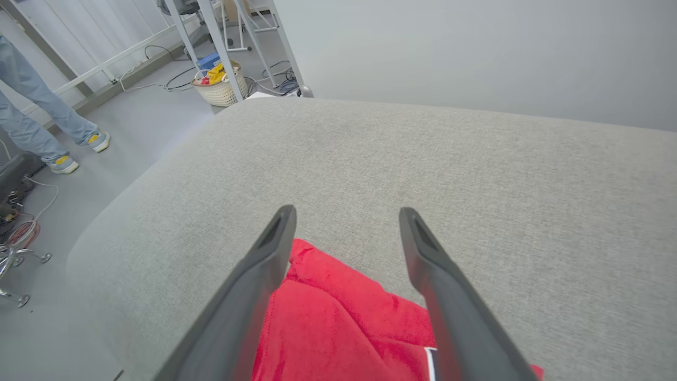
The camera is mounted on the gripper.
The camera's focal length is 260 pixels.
What's the camera's distance to the red garment located at (338,323), in millimeters? Use a full sentence.
The distance between the lens and the red garment located at (338,323) is 186 mm.
How far is the grey counter located at (449,159) from where the picture was taken, in millimeters? Use a full sentence.
The z-distance from the camera to the grey counter located at (449,159) is 314 mm.
Okay, the point at (549,198) versus the floor located at (148,121): which one's closer to the camera? Use a full sentence.
Looking at the point at (549,198) and the floor located at (148,121), what sits nearer the lens is the point at (549,198).
Tell me how far into the scene the point at (122,354) sits, measured from the camera. Use millimeters. Tell me briefly.
The depth of the point at (122,354) is 289 mm.
Depth estimate for the point at (300,252), please. Use millimeters. Use a full sentence.
In this image, the depth of the point at (300,252) is roughly 234 mm.
What's the difference between how far the point at (264,63) is and how far the point at (304,48) is from the camera, in millimeters? Use a full sentence.
The range offset of the point at (264,63) beyond the point at (304,48) is 762 mm.
Depth to the point at (167,242), please. Use millimeters. Tell me briefly.
The point at (167,242) is at a depth of 359 mm.
From where this photo was taken, how far away is the point at (479,226), in millimeters? Use a full sentence.
The photo places the point at (479,226) at a depth of 247 mm.
